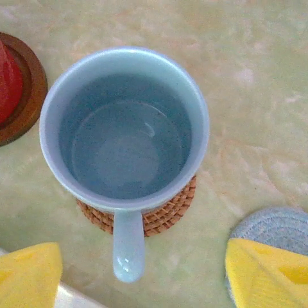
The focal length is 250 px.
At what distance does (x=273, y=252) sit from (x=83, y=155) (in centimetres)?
16.2

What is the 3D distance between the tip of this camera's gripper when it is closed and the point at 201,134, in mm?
70

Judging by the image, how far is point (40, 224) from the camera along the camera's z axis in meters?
0.203

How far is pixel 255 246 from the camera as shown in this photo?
0.084 metres

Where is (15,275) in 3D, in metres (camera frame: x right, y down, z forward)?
(-0.038, 0.033, 0.065)

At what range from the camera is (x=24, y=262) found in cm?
7.2

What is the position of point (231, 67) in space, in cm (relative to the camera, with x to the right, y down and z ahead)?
(7.6, -8.5, 24.9)

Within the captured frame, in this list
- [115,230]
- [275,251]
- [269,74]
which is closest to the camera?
[275,251]

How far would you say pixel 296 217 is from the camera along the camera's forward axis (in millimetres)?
222

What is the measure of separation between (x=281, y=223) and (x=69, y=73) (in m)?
0.205

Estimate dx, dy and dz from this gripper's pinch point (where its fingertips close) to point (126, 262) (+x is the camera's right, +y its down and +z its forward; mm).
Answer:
(-11, 19, 35)

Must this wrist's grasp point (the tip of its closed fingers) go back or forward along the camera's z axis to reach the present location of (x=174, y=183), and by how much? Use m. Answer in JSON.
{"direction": "forward", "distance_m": 0.037}

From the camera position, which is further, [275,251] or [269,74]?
[269,74]

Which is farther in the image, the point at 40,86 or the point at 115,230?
the point at 40,86

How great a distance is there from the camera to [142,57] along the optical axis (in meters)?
0.140

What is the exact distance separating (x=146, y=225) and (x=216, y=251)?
0.064 m

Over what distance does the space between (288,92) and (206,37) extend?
3.83 inches

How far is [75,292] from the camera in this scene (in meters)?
0.191

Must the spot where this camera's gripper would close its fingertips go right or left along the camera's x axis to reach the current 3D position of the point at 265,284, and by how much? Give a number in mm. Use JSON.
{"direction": "right", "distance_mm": 34}

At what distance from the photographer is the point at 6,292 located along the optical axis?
57 mm

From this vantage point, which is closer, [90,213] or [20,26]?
[90,213]

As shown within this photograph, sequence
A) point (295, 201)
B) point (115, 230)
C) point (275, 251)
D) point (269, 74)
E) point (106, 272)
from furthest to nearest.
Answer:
point (269, 74) → point (295, 201) → point (106, 272) → point (115, 230) → point (275, 251)

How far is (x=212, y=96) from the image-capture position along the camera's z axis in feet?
0.789

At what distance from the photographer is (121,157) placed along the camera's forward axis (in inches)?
8.39

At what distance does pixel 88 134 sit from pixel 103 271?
11.4cm

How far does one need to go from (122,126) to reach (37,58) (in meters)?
0.101

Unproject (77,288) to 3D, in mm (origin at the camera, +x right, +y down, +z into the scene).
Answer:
(-62, 109, 197)
